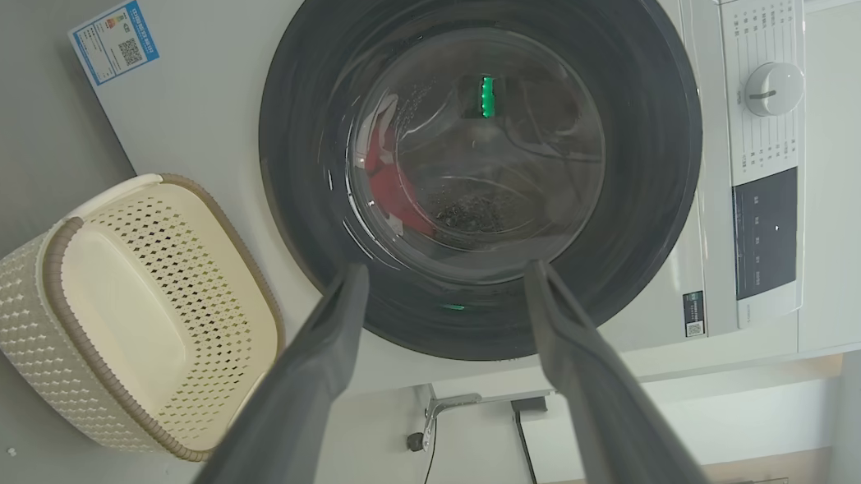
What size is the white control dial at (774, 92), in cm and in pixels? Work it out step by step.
Actual span ~ 4.2 cm
Edge pixels: (774, 62), (774, 115)
Span in pixels = 115 - 62 = 53 px
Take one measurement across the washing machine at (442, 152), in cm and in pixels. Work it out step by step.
Actual span ~ 62.8 cm
Edge pixels: (126, 152), (803, 152)
Span in pixels = 803 - 126 = 677 px
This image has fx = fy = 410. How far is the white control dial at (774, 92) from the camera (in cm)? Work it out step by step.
Depth = focal length * actual span / span in pixels = 410 * 4.2 / 53 = 32.5 cm
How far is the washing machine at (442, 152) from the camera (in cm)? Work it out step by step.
Depth = focal length * actual span / span in pixels = 410 * 62.8 / 677 = 38.0 cm
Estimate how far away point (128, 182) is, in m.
0.34
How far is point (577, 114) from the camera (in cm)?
37.2
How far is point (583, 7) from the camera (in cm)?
30.5
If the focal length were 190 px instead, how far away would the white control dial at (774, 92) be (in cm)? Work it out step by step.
Depth = focal length * actual span / span in pixels = 190 * 4.2 / 53 = 15.1 cm
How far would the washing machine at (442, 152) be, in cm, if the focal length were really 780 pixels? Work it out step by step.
Depth = focal length * actual span / span in pixels = 780 * 62.8 / 677 = 72.4 cm
